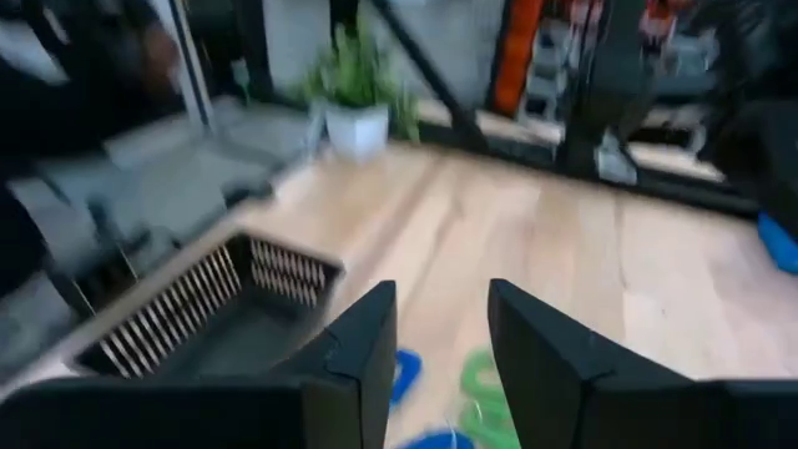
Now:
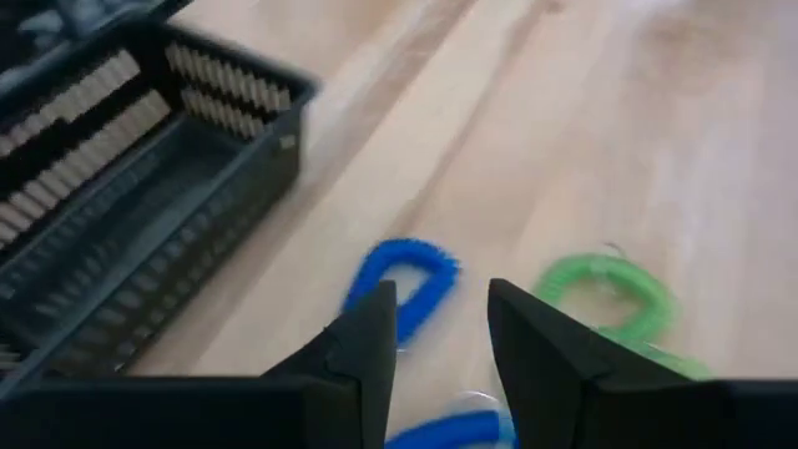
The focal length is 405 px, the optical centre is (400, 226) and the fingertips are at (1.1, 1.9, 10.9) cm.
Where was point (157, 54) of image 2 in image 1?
[245, 250]
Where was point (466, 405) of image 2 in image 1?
[438, 432]
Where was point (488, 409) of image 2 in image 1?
[450, 432]
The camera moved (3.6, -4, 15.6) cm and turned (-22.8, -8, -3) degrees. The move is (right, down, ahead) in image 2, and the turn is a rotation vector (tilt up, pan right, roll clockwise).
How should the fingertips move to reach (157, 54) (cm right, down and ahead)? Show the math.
Match in image 1: (245, 250)
Lens distortion: small
Corrected for the turn = (245, 250) rotated by (22.8, 8, 3) degrees = (304, 79)
Disparity in x = 304 - 157 = 147 px
Pixels from centre = 304 - 400 = -96 px
Depth = (focal length * move right - pixels from centre * move ahead) / disparity = (405 * 3.6 - (-96) * 15.6) / 147 = (1458 - (-1497.6)) / 147 = 2955.6 / 147 = 20.1 cm
Right of the camera ≈ -12.2 cm
Down from the camera ≈ -8.7 cm
Offset = (right, down, depth) - fingertips = (-12.2, -8.7, 20.1) - (1.1, 1.9, 10.9) = (-13.3, -10.6, 9.2) cm
If I closed now, would that point be between the fingertips? no
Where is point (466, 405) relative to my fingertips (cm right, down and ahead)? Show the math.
Match in image 1: (438, 432)
Lens distortion: small
Corrected for the turn = (438, 432) rotated by (22.8, 8, 3) degrees = (484, 260)
Disparity in y = 260 - 405 = -145 px
Pixels from centre = 260 - 226 = 34 px
Depth = (focal length * move down - pixels from centre * move ahead) / disparity = (405 * (-4) - 34 * 15.6) / (-145) = (-1620 - 530.4) / (-145) = -2150.4 / (-145) = 14.8 cm
Right of the camera = (x - centre x) * depth / focal length = (466 - 400) * 14.8 / 405 = 2.4 cm
Down from the camera = (y - centre y) * depth / focal length = (405 - 226) * 14.8 / 405 = 6.5 cm
Offset = (right, down, depth) - fingertips = (2.4, 6.5, 14.8) - (1.1, 1.9, 10.9) = (1.3, 4.6, 3.9) cm
If I closed now, would that point be between the fingertips? no
